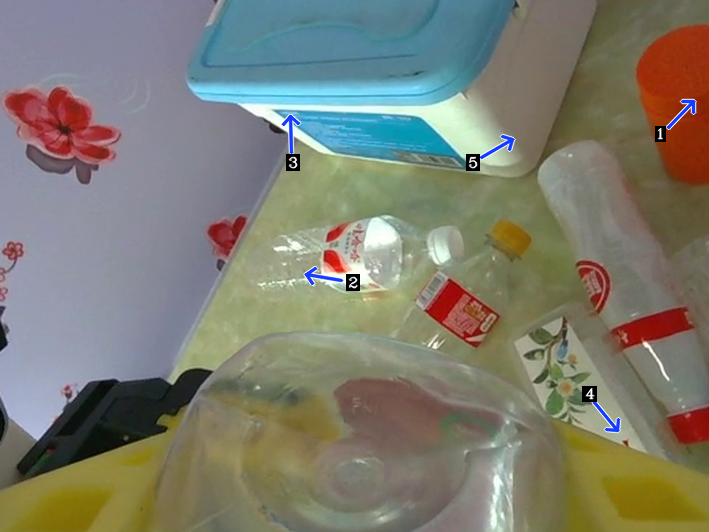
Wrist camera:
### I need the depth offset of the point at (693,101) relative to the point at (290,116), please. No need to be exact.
-220 mm.

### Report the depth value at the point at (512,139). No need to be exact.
406 mm.

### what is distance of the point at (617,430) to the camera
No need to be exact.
307 mm.

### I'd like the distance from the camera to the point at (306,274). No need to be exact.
512 mm.

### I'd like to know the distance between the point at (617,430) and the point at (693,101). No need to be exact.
191 mm.

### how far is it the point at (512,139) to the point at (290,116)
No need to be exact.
220 mm.

